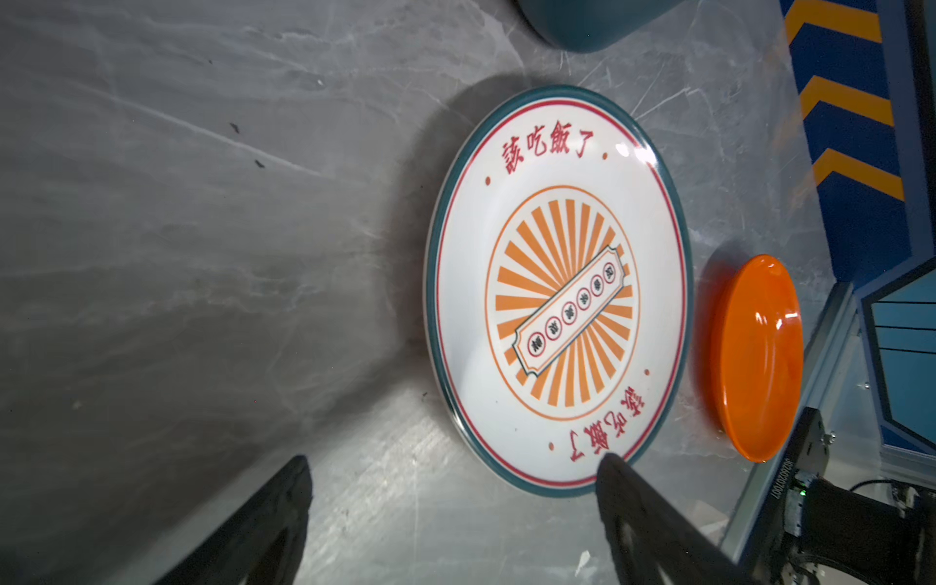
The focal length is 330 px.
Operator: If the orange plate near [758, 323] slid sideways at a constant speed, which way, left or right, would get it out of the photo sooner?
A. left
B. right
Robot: B. right
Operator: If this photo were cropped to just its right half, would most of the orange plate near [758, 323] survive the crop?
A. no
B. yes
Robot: B. yes
